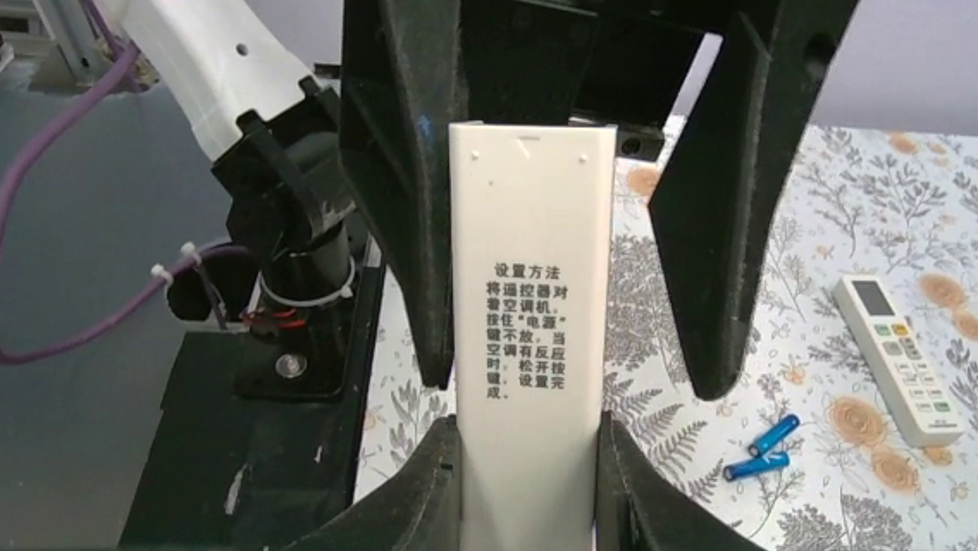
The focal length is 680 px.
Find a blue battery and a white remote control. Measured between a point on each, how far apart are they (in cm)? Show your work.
Blue battery: at (791, 422), depth ≈ 45.0 cm
White remote control: at (922, 405), depth ≈ 45.8 cm
Difference in the image plane ≈ 9.3 cm
Depth difference = 45.8 − 45.0 = 0.8 cm
Distance = √(difference in the image plane² + depth difference²) = √(9.3² + 0.8²) = 9.3 cm
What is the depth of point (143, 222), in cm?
52.5
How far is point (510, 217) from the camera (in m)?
0.119
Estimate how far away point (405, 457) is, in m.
0.416
